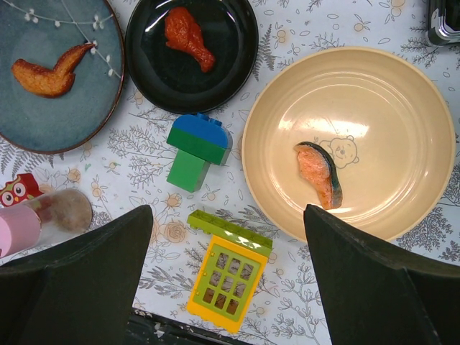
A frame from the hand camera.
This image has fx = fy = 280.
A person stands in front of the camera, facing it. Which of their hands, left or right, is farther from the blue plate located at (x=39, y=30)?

Left

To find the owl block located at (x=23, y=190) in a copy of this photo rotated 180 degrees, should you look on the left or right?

Right

